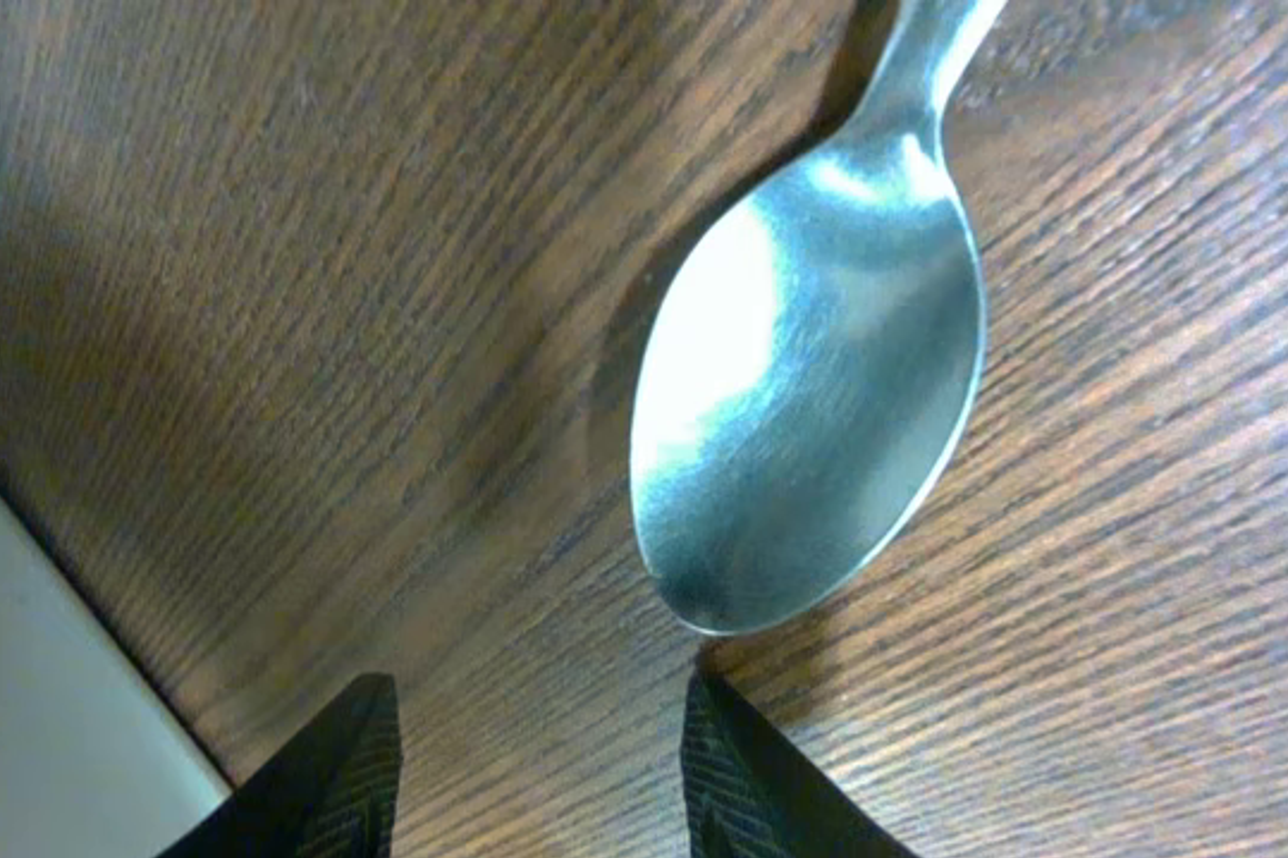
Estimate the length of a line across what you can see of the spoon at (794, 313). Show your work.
Actual span ≈ 2.9 cm
Endpoints: (659, 306), (986, 323)
Span in the image = √((986 - 659)² + (323 - 306)²) = 327 px
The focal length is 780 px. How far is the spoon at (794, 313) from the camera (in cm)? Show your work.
Depth = focal length × actual span / span in the image = 780 × 2.9 / 327 = 6.9 cm
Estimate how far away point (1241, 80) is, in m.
0.055
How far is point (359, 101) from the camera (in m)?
0.088
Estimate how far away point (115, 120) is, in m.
0.106
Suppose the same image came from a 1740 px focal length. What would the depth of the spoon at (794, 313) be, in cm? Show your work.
Depth = focal length × actual span / span in the image = 1740 × 2.9 / 327 = 15.4 cm
